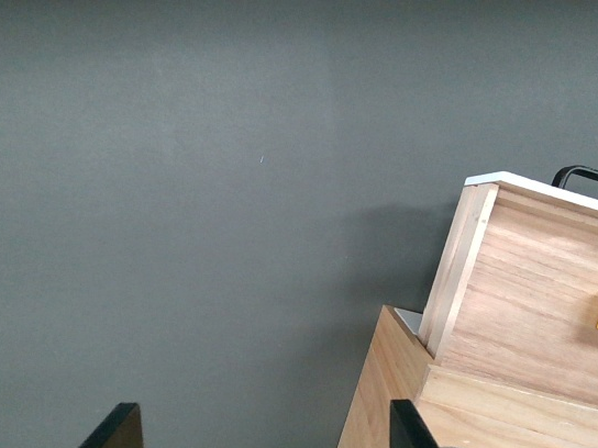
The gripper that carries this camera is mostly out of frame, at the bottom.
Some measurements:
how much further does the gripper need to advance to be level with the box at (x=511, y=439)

Around 22.2 cm forward.

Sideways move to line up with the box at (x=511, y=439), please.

Maybe 21.3 cm to the right.

